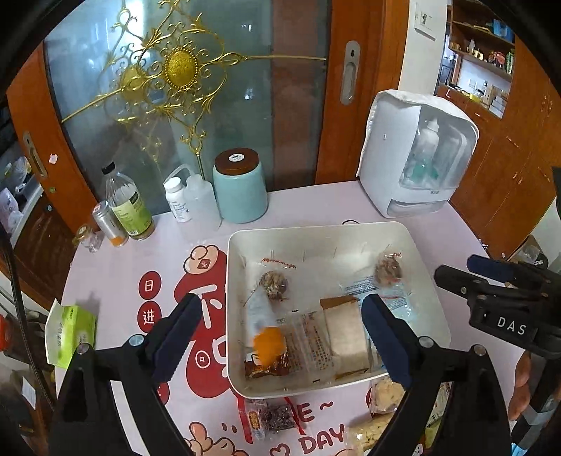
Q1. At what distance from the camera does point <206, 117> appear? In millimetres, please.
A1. 384

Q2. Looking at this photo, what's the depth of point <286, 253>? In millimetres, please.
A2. 391

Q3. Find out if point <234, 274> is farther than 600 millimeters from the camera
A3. No.

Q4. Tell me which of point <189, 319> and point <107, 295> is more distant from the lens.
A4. point <107, 295>

